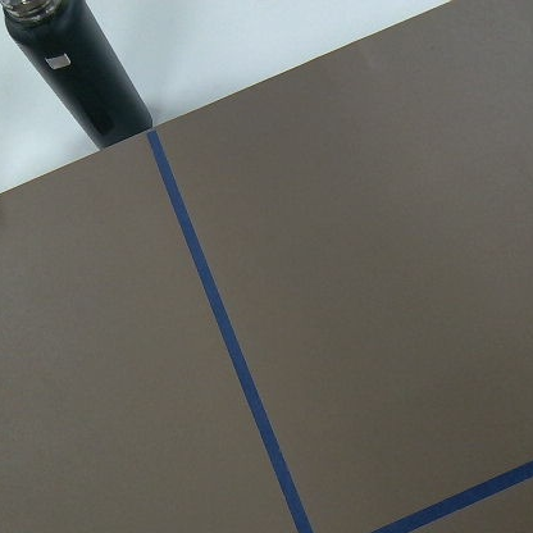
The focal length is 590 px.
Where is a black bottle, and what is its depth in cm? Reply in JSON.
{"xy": [59, 35], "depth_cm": 49.7}
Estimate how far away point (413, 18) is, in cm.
55.4
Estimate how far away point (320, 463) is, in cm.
44.6
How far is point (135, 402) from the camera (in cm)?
47.7
